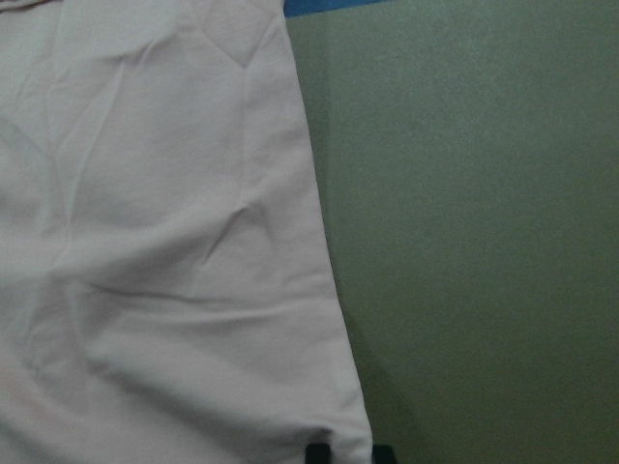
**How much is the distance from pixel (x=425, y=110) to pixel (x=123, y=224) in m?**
about 0.136 metres

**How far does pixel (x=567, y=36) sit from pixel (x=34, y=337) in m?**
about 0.250 metres

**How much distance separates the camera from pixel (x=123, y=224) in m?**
about 0.191 metres

